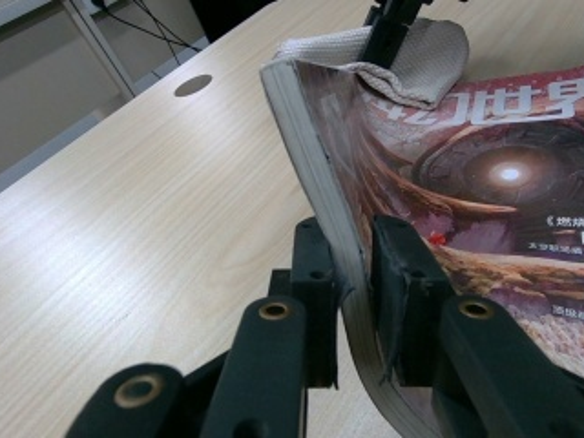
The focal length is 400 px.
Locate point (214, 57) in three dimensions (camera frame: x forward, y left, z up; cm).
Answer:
(52.8, 10.1, 21.2)

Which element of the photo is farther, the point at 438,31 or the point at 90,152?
the point at 90,152

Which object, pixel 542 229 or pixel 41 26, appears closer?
pixel 542 229

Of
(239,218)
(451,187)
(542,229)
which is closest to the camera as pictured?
(542,229)

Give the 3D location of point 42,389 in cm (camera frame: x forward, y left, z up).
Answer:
(22.4, 13.5, -9.3)

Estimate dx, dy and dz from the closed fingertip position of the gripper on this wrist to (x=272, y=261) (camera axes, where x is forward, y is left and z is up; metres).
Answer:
(0.115, 0.028, -0.017)

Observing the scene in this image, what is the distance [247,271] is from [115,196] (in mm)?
177

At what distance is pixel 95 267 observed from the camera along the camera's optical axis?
11.28 inches

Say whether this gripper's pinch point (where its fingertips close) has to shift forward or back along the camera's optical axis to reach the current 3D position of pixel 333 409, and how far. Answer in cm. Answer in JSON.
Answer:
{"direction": "forward", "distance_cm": 4.8}

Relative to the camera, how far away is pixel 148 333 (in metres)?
0.225

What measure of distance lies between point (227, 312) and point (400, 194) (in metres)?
0.115

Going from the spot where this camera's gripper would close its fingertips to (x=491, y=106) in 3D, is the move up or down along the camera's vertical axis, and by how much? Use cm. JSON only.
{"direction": "up", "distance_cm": 7.9}

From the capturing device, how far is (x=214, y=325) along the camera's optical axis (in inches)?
8.35

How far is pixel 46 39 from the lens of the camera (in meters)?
1.493

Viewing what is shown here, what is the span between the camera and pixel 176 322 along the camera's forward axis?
22.3 centimetres

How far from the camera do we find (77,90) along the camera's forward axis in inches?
63.37

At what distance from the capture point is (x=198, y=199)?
30.2cm

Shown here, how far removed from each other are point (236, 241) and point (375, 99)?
13.9cm

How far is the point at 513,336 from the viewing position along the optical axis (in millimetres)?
61

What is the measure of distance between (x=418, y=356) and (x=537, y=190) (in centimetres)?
15.4

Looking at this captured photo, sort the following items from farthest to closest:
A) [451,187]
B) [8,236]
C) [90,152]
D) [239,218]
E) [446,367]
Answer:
[90,152] → [8,236] → [239,218] → [451,187] → [446,367]

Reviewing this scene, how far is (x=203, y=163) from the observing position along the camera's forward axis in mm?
338

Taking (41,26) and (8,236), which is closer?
(8,236)

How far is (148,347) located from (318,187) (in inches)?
6.61

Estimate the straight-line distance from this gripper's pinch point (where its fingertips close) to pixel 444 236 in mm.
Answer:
98

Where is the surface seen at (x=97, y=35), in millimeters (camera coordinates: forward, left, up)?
(1568, 743, 705)
